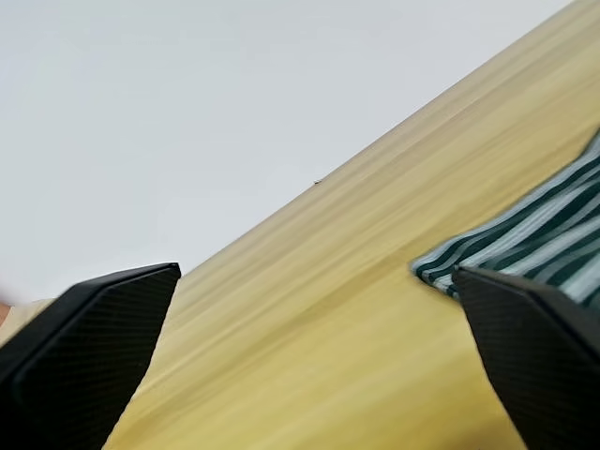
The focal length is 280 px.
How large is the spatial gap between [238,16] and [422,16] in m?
0.341

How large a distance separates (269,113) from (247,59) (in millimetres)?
99

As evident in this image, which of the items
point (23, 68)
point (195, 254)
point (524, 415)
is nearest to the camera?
point (524, 415)

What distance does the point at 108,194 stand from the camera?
0.633 metres

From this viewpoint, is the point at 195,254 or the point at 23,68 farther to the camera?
the point at 195,254

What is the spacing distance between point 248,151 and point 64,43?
0.353m

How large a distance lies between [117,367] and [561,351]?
0.310ft

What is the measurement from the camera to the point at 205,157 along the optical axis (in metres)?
0.614

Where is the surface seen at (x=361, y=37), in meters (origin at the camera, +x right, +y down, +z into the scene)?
(0.107, -0.389, 0.538)

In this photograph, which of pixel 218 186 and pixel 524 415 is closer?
pixel 524 415

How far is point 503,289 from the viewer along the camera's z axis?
0.236 feet

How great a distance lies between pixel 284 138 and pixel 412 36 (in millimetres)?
313

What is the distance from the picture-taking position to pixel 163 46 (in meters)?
0.506

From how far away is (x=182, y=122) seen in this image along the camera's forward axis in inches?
22.49

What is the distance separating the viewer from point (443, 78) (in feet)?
1.949

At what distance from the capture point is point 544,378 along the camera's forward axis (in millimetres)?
59

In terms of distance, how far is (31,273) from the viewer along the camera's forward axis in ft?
2.342

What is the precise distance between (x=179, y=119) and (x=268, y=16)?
0.250 metres

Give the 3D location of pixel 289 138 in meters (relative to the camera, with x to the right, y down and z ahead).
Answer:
(-0.034, -0.229, 0.616)

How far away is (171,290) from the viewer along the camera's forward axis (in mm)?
93

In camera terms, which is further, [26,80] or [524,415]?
[26,80]

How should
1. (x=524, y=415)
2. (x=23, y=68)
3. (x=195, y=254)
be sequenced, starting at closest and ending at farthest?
1. (x=524, y=415)
2. (x=23, y=68)
3. (x=195, y=254)

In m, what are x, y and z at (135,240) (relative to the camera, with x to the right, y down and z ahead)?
(-0.416, -0.007, 0.698)
